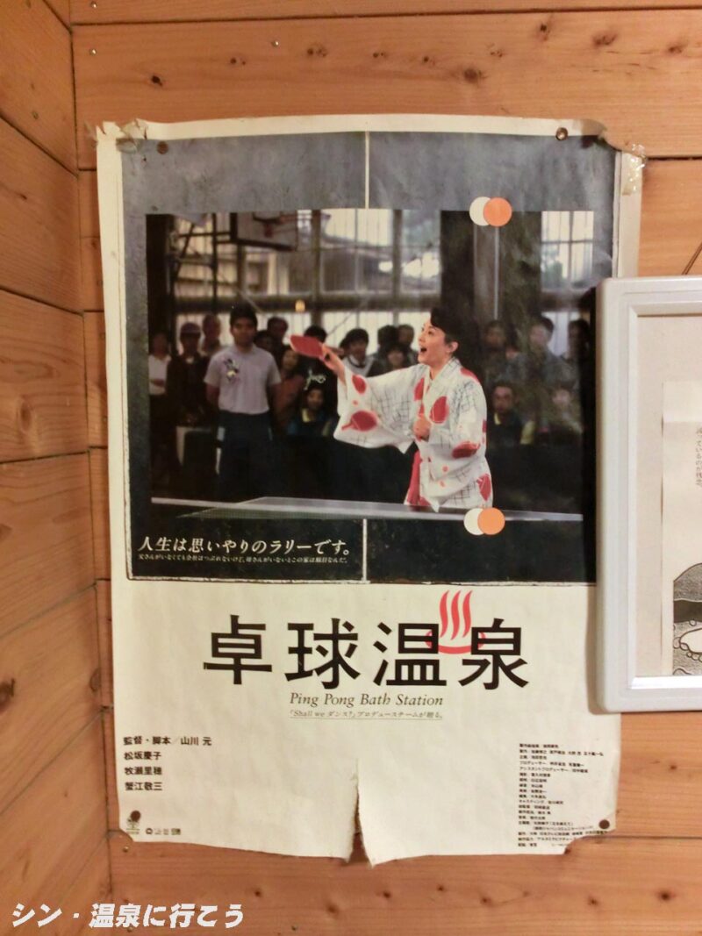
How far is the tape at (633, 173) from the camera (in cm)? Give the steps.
Edges: (633, 144), (632, 194)
Physical size: about 4.7 cm
Apparent size = sqrt((633 - 632)^2 + (194 - 144)^2) = 50 px
Focal length: about 650 px
Depth = focal length * physical size / apparent size = 650 * 4.7 / 50 = 61.1 cm
